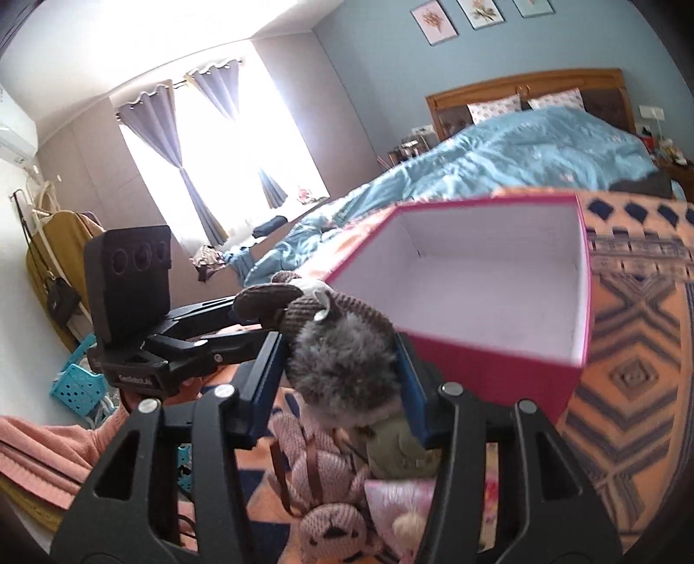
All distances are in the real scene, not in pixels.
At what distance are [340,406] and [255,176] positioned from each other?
2.643 m

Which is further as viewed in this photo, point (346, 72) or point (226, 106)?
point (346, 72)

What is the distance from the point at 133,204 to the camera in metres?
1.562

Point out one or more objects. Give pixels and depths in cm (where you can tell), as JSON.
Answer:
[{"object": "patterned bedspread", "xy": [638, 347]}, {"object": "pink knitted bear", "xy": [330, 525]}, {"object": "green plush", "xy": [395, 447], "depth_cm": 16.7}, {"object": "pink packet", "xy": [399, 495], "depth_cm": 13.3}]

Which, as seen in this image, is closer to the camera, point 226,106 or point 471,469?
point 471,469

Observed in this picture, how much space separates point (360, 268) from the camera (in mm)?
379

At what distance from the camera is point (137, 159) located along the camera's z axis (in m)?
1.727

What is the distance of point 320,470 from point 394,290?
0.977 feet

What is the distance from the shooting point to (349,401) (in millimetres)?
95

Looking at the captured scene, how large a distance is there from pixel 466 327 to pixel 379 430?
17.0cm

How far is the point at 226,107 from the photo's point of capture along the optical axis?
2.079m

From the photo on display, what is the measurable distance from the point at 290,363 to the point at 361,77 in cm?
299.6

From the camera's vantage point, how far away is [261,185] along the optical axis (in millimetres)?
2457

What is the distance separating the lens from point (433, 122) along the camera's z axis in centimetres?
197.9

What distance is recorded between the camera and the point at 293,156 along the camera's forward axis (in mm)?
2520

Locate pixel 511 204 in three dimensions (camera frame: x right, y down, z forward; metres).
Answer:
(0.229, -0.088, 0.287)

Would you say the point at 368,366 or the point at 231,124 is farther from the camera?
the point at 231,124

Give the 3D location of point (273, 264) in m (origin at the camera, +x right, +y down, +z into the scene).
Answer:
(-0.266, -0.030, 1.103)
